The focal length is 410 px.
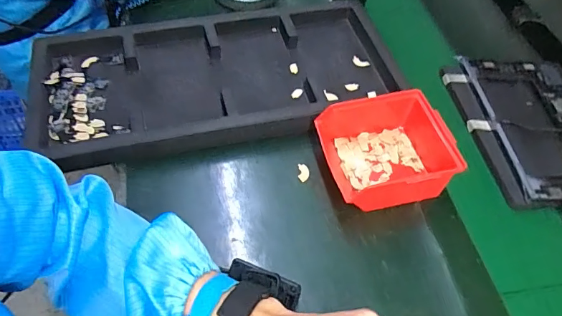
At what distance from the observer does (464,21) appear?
0.814 meters

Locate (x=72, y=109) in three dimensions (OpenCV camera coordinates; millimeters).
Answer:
(-266, -62, 509)

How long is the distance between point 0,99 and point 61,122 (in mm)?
861

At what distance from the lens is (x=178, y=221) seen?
366mm

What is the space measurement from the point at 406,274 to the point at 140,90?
0.404m

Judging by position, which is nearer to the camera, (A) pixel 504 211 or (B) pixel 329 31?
(A) pixel 504 211

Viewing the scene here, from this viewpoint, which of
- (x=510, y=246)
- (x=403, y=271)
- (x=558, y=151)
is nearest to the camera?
(x=403, y=271)

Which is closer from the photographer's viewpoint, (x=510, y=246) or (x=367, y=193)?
(x=367, y=193)

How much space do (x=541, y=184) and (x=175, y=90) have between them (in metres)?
0.486

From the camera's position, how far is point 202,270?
0.344 metres

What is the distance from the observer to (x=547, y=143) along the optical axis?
567 mm

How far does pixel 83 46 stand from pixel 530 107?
2.113 feet

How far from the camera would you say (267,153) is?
1.699ft

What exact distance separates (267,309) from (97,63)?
0.435 m

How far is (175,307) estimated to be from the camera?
321 millimetres

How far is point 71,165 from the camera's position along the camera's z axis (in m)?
0.468

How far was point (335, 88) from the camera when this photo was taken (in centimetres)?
58.1

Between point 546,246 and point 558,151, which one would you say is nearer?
point 546,246

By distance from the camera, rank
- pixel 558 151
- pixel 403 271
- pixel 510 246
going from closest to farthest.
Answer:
1. pixel 403 271
2. pixel 510 246
3. pixel 558 151

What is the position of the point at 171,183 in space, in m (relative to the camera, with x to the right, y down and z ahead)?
(-0.141, 0.033, 0.516)

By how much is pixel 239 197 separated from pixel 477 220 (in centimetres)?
28.4

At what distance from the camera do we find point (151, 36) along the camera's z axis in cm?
60.3

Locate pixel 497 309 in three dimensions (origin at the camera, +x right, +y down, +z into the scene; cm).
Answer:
(21.4, 15.1, 41.6)
